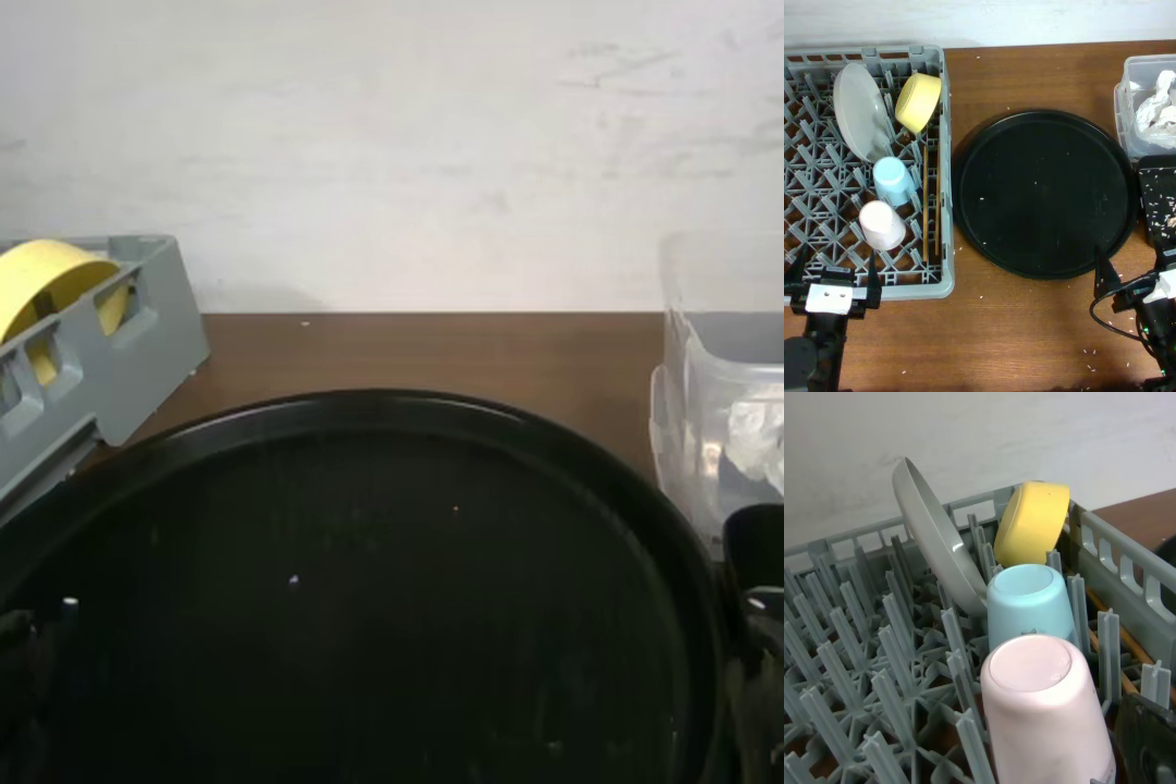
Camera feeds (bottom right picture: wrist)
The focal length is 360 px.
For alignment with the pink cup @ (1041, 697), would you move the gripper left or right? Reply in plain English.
From the hand's current position, the pink cup @ (1041, 697) is to the right.
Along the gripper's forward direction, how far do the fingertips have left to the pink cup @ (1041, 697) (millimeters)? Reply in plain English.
The along-axis distance from the fingertips to the pink cup @ (1041, 697) works out to 59 millimeters.
